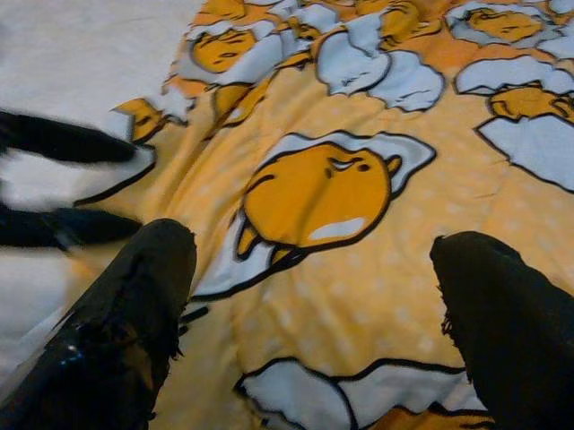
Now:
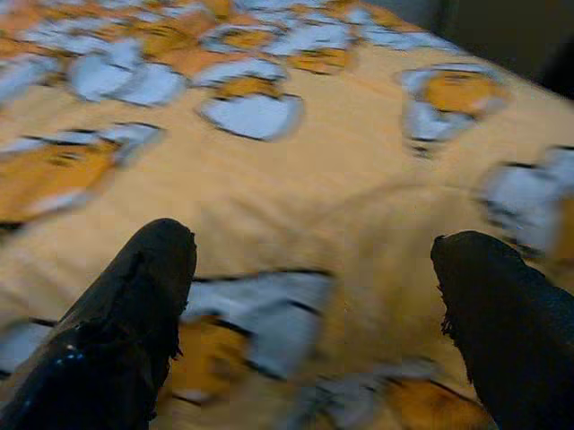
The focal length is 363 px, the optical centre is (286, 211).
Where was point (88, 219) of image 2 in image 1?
[377, 267]
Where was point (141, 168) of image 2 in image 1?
[427, 206]
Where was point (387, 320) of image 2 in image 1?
out of view
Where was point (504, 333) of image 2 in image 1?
on the gripper
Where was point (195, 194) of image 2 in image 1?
hidden
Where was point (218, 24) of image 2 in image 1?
[461, 0]
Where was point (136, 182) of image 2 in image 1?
[426, 225]
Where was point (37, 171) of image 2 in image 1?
[313, 185]
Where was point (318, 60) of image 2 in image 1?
out of view
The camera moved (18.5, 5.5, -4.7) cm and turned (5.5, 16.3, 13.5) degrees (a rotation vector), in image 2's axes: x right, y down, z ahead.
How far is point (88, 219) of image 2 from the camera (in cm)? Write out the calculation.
Same point in image 1: (377, 267)
Lens distortion: small
With the camera's turn undone = (377, 267) rotated by (-5.5, -16.3, -13.5) degrees = (288, 290)
Shift in x = 288 - 88 = 200 px
Pixels from centre = 288 - 286 = 2 px
Depth = (focal length * move right - pixels from centre * move ahead) / shift = (363 * 18.5 - 2 * (-4.7)) / 200 = (6715.5 - (-9.4)) / 200 = 6724.9 / 200 = 33.6 cm
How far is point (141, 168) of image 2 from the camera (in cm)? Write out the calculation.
Same point in image 1: (427, 206)
Lens distortion: small
With the camera's turn undone = (427, 206) rotated by (-5.5, -16.3, -13.5) degrees = (317, 221)
Shift in x = 317 - 141 = 176 px
Pixels from centre = 317 - 286 = 31 px
Depth = (focal length * move right - pixels from centre * move ahead) / shift = (363 * 18.5 - 31 * (-4.7)) / 176 = (6715.5 - (-145.7)) / 176 = 6861.2 / 176 = 39.0 cm
